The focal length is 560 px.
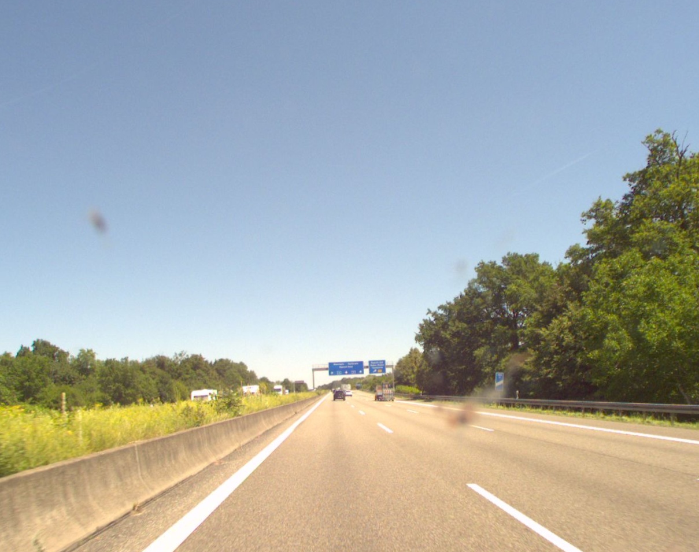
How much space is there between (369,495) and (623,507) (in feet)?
10.9

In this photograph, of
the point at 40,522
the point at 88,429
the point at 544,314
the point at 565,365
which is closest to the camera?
the point at 40,522

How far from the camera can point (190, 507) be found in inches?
280

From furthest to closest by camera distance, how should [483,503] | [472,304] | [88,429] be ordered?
1. [472,304]
2. [88,429]
3. [483,503]

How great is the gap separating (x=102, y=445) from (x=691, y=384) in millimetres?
35008

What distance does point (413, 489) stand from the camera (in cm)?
824

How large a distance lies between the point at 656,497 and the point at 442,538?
3.82 m

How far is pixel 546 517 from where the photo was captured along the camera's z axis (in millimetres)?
6313

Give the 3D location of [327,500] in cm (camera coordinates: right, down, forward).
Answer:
(-31, 309, 742)

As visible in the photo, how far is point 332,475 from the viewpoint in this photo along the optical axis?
9.72 metres

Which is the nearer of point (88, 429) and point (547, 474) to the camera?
point (88, 429)

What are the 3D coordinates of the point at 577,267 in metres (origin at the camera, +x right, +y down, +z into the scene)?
(21.60, -0.47, 55.70)

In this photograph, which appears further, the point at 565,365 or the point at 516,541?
the point at 565,365

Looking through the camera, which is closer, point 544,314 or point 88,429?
point 88,429

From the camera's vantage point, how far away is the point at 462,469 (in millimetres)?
10339

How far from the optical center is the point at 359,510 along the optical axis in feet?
22.3

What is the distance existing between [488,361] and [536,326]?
8568 millimetres

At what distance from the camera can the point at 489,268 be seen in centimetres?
7281

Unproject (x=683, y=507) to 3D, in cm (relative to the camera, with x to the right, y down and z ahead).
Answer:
(414, 283, 673)

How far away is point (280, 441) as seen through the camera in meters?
16.7

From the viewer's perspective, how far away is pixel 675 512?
6580mm

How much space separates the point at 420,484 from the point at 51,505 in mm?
5563

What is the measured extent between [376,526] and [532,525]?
1719 millimetres
